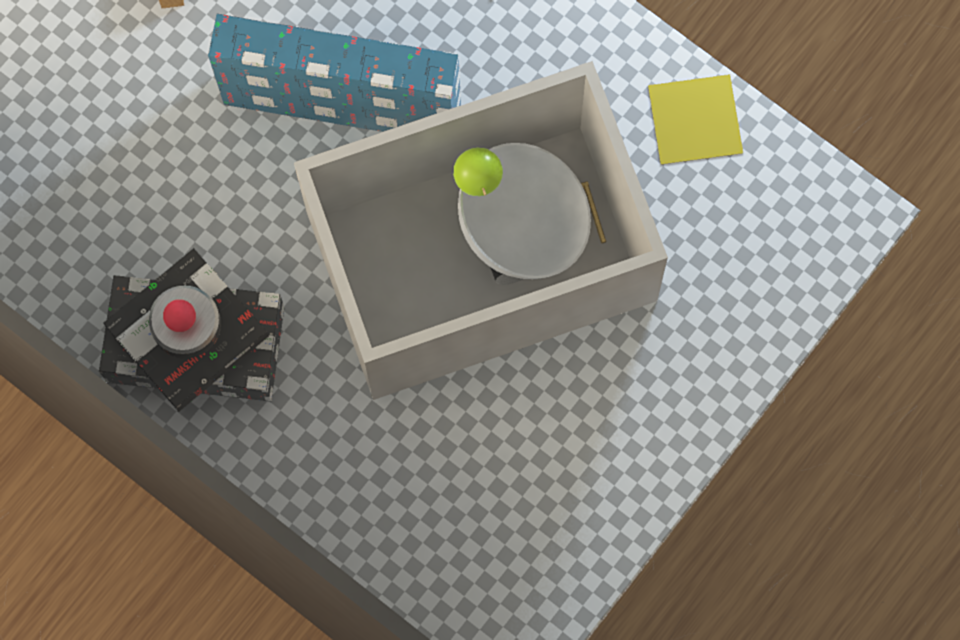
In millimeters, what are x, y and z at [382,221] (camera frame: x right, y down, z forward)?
(-124, -125, 3425)

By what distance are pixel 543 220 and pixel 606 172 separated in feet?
0.331

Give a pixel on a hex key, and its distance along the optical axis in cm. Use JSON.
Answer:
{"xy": [594, 211], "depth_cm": 341.9}

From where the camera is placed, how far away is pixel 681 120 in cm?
345.3

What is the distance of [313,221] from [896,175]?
1184mm

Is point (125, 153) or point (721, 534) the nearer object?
point (125, 153)

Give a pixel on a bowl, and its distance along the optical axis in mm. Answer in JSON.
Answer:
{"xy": [528, 215], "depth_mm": 3378}

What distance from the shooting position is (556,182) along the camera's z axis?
336.9 cm

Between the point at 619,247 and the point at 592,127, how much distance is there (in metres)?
0.169

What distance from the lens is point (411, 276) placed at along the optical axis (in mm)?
3408

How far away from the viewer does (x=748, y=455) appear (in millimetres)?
3990

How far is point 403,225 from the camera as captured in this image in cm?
342.3

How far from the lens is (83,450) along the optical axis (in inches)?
157.43

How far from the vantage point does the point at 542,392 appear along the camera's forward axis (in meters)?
3.376

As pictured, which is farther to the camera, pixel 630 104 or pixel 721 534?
pixel 721 534

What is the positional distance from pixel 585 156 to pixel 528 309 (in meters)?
0.327

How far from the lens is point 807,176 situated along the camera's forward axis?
3.437 meters

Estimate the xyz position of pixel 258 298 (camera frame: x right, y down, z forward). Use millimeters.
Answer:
(-274, -27, 3333)
